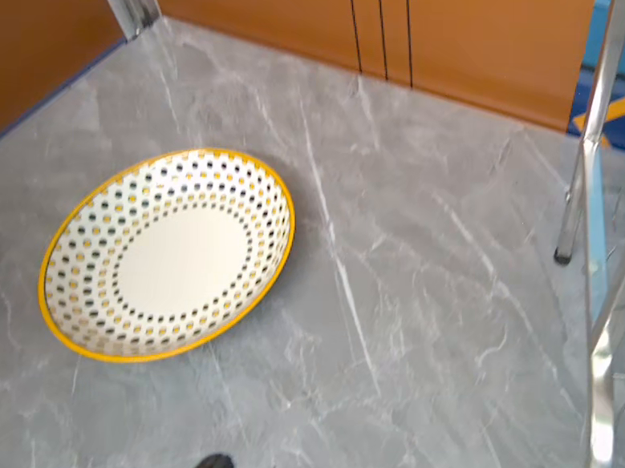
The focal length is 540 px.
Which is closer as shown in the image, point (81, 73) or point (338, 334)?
point (338, 334)

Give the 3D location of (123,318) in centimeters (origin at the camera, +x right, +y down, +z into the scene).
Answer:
(-14.4, 6.2, 51.9)

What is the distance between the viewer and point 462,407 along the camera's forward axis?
419 millimetres

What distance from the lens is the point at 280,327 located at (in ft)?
1.621

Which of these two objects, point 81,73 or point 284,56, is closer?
point 284,56

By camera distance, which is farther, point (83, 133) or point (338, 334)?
point (83, 133)

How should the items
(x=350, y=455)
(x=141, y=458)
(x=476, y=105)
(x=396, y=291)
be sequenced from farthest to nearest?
1. (x=476, y=105)
2. (x=396, y=291)
3. (x=141, y=458)
4. (x=350, y=455)

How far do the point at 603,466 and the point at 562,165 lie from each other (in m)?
0.355

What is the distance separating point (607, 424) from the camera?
9.84 inches

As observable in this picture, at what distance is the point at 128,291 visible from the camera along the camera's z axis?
1.753 ft

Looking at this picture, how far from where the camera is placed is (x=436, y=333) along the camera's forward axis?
18.03 inches

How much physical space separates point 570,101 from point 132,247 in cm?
46.4

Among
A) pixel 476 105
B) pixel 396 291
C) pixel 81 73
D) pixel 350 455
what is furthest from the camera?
pixel 81 73

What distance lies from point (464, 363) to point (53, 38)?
622 mm

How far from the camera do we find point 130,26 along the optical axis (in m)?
0.828

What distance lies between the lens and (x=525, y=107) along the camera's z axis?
0.589 m

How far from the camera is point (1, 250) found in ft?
1.977

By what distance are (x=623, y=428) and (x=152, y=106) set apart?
587 mm

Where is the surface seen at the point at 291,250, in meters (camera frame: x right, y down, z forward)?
(-0.011, 0.011, 0.494)

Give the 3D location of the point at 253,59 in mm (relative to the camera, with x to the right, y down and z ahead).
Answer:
(-66, -209, 717)

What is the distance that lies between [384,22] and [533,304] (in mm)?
355

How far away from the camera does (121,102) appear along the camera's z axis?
0.706 metres

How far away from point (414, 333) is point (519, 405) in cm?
10.3
